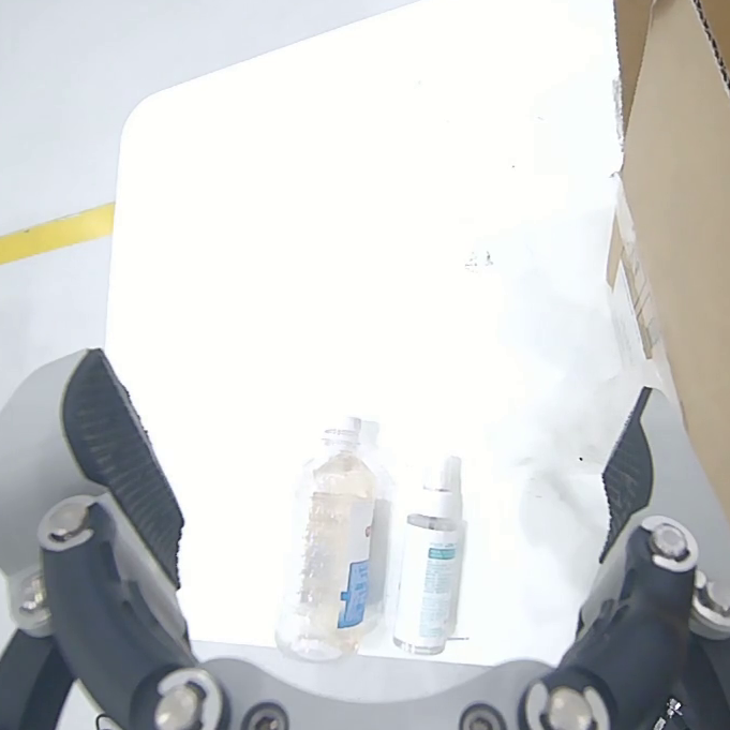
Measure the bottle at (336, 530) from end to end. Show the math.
Actual span ~ 17.9 cm
Opposite edges: (315, 660), (356, 418)
Span in the image = sqrt((356 - 315)**2 + (660 - 418)**2) = 245 px
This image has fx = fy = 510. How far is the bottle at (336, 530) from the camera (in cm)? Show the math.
Distance from the camera = focal length * actual span / span in the image = 510 * 17.9 / 245 = 37.3 cm
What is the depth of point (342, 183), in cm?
45.0
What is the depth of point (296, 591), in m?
0.385
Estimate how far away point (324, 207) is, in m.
0.455
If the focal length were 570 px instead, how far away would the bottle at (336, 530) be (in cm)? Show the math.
Distance from the camera = focal length * actual span / span in the image = 570 * 17.9 / 245 = 41.6 cm
